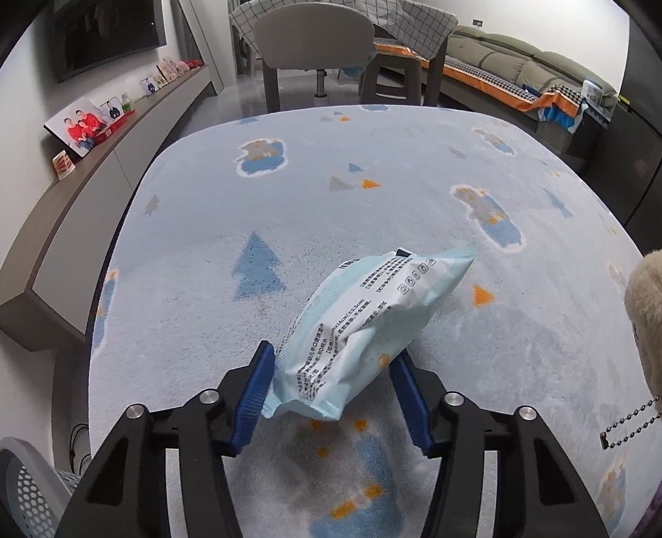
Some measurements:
The pale blue snack wrapper at <371, 320> sits 89 mm from the camera.
Looking through the camera, the point at <396, 415> is about 113 mm away.
The point at <376, 369> lies at roughly 91 mm from the camera.
Depth-wise, the blanket-covered table at <375, 199> exceeds the point at <268, 427> by 103 mm.
The distance between the camera and the point at <387, 76> comes out to 2326 mm.
The camera is separated from the point at <509, 280> by 163 mm.
